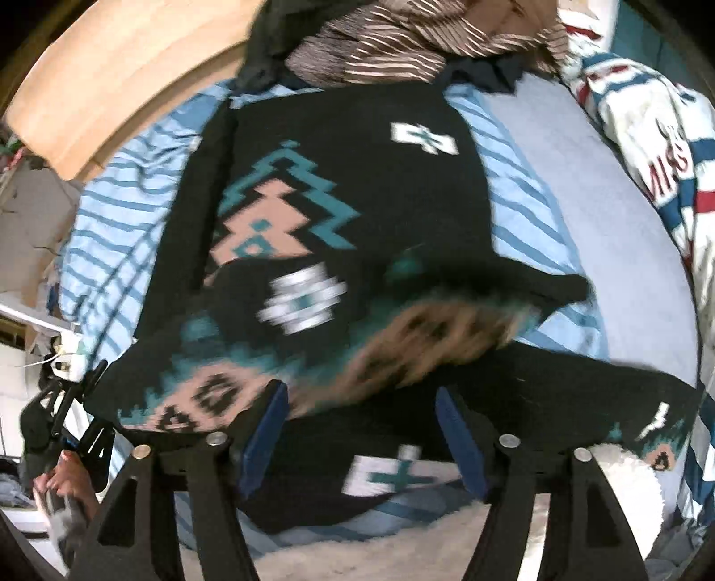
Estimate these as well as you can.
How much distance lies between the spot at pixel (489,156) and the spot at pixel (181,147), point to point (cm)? approx 43.0 cm
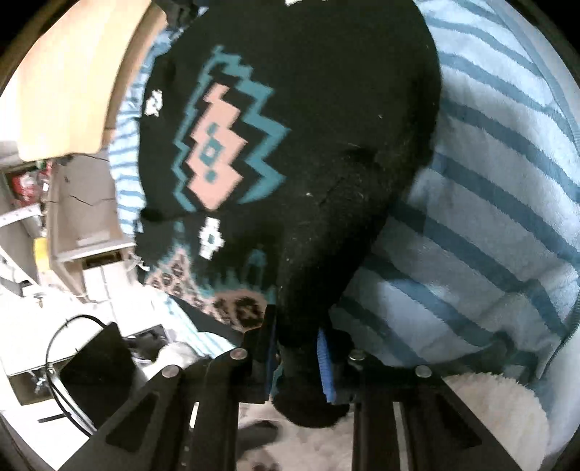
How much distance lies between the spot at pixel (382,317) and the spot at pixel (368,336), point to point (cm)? approx 2.0 cm
